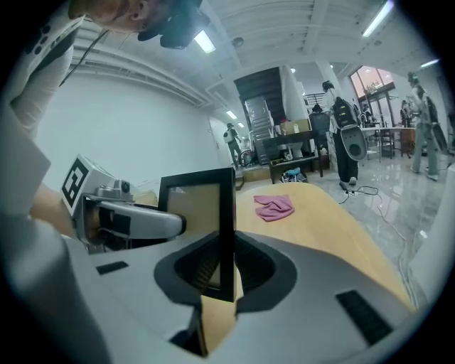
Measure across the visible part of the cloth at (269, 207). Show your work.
Physical span ≈ 15.8 cm
Edge pixels: (255, 208), (293, 207)
Apparent span = √((293 − 255)² + (208 − 207)²) = 38 px
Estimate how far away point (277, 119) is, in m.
3.350
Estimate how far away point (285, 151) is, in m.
2.568
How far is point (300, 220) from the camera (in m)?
0.314
